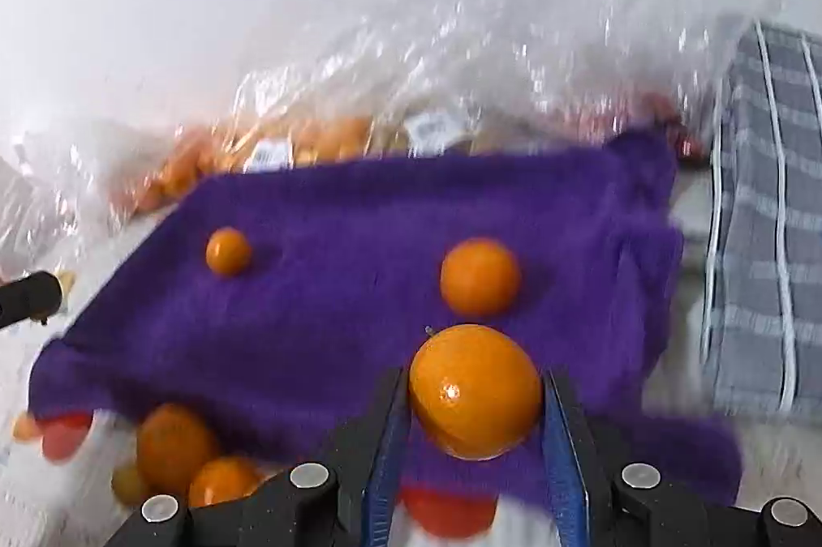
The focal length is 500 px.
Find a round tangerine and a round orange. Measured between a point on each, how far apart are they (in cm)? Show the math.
Round tangerine: pixel (174, 443), depth ~ 18.0 cm
Round orange: pixel (475, 388), depth ~ 10.6 cm
Offset in the image plane ~ 14.2 cm
Depth offset = 18.0 - 10.6 = 7.4 cm
Straight-line distance = sqrt(offset in the image plane**2 + depth offset**2) = sqrt(14.2**2 + 7.4**2) = 16.0 cm
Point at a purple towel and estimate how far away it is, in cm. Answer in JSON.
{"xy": [277, 352], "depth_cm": 25.5}
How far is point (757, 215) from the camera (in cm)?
24.0
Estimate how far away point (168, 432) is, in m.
0.183
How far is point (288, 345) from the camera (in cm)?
25.8
